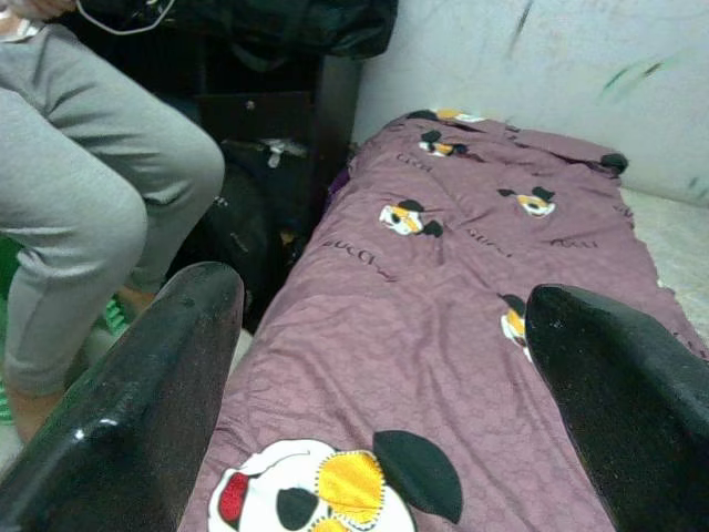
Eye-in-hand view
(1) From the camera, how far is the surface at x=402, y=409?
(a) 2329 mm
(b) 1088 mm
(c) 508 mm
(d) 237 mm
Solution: c
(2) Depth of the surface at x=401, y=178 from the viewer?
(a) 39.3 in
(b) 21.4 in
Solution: a
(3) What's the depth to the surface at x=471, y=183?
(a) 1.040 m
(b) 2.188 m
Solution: a
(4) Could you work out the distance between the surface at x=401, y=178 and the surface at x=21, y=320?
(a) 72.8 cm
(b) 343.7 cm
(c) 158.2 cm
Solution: a
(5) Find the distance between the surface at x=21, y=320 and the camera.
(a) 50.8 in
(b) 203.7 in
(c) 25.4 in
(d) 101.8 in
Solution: c
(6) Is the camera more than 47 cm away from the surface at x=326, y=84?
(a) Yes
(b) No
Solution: a
